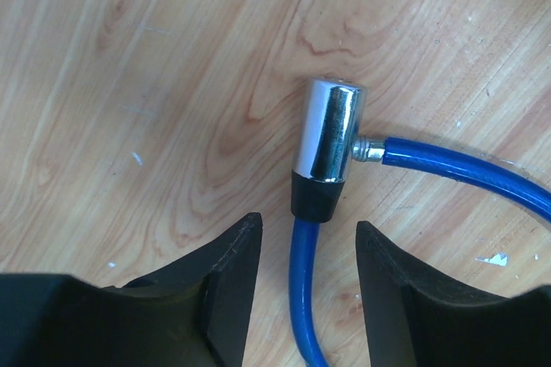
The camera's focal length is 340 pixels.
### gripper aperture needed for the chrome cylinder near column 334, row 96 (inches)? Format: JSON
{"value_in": 0.9}

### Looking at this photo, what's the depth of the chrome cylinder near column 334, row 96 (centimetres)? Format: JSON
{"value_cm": 12.8}

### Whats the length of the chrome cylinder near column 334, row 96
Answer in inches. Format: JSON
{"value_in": 1.6}

